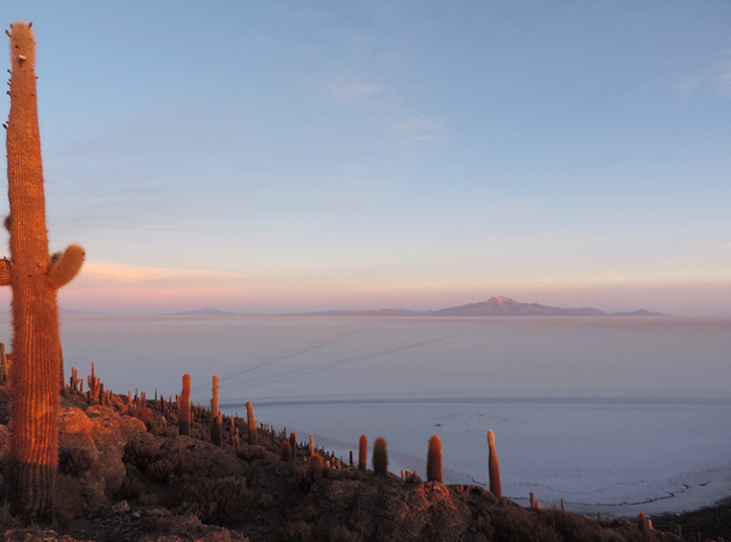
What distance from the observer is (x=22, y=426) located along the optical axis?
856 centimetres

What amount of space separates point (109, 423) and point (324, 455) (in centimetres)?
1436

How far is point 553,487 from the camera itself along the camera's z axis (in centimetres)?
2742

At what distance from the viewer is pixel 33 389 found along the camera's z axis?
8.60m

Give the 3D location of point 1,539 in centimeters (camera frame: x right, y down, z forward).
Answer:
(-456, 336, 601)

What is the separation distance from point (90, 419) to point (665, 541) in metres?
16.9

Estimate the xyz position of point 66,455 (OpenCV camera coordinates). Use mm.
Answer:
(-6734, 4153, 10791)

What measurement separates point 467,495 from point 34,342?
1139cm

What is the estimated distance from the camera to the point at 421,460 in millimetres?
32927

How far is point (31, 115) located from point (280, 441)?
20.2 metres

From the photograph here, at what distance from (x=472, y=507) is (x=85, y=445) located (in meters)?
9.98

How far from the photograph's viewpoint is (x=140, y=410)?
66.5 ft

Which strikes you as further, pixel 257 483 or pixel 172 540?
pixel 257 483

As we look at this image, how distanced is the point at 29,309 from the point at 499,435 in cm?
3775

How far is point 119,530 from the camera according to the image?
8.20 m

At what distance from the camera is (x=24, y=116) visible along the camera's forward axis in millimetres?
8908

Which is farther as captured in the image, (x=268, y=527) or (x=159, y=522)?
(x=268, y=527)

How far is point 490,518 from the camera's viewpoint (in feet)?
41.8

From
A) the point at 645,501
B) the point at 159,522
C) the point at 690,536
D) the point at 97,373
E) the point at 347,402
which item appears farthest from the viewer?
the point at 97,373

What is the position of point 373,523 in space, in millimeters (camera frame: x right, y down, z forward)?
(198, 6226, 11921)

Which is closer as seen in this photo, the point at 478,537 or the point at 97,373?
the point at 478,537

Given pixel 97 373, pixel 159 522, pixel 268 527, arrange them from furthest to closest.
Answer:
pixel 97 373 → pixel 268 527 → pixel 159 522

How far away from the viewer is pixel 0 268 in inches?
337
